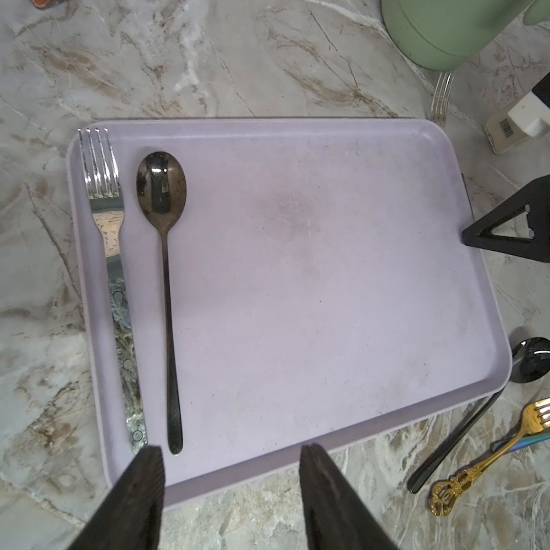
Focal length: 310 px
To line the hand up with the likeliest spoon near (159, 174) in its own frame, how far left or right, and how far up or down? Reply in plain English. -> You'd move 6 cm left and 5 cm up.
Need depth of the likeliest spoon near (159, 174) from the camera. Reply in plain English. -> Its depth is about 23 cm.
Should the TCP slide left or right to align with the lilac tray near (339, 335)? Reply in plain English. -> From what I can see, right.
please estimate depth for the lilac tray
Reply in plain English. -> Depth: 27 cm.
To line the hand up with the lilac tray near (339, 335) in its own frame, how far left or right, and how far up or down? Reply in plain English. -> Go 9 cm right and 7 cm down.
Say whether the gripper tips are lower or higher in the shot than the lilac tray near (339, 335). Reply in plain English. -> In the shot, the gripper tips appear lower than the lilac tray near (339, 335).
